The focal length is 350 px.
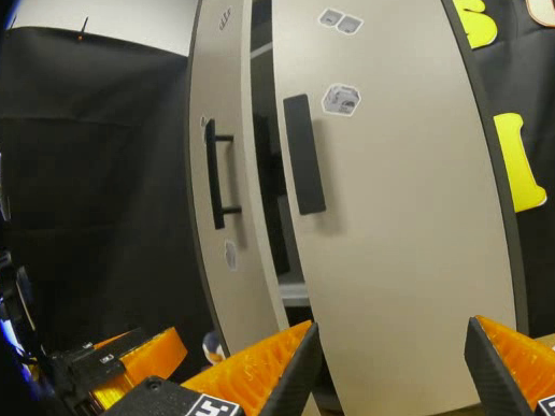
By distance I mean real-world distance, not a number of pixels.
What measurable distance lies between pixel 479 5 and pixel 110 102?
1.18 metres

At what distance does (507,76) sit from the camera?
0.83 m

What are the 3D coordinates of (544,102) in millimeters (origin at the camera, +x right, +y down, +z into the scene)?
(754, -373, 777)

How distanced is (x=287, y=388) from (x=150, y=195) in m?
0.93

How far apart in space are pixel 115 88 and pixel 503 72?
115.0cm

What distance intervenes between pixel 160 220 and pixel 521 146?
105.7cm

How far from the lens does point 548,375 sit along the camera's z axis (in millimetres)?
75

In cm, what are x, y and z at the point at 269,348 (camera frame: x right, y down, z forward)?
(-0.6, 6.2, 13.0)

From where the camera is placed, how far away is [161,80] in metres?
0.95

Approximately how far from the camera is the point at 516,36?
801mm

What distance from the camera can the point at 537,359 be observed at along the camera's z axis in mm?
86

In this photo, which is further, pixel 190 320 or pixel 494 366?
pixel 190 320

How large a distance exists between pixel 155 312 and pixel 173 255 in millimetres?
194

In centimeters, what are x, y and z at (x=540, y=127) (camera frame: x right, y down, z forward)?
(74.3, -28.5, 79.7)

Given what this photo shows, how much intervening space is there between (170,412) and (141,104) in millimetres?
1027

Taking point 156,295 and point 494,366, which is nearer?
point 494,366

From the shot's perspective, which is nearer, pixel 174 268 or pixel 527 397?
pixel 527 397

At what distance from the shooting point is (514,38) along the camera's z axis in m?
0.81

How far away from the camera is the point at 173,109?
96.6 cm

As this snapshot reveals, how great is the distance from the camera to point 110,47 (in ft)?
2.73

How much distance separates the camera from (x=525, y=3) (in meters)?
0.77
